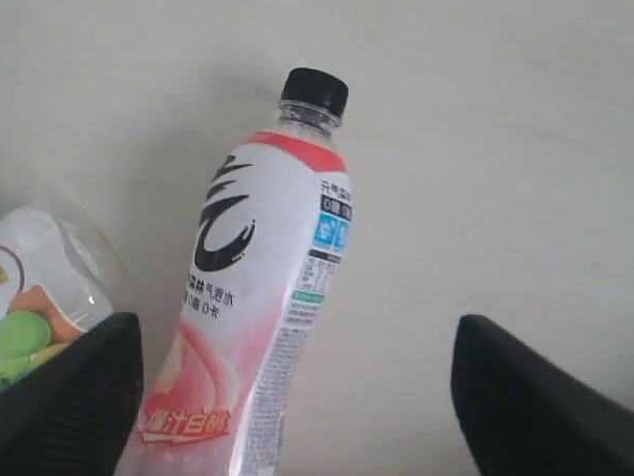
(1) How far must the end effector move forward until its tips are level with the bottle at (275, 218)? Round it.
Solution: 0.09 meters.
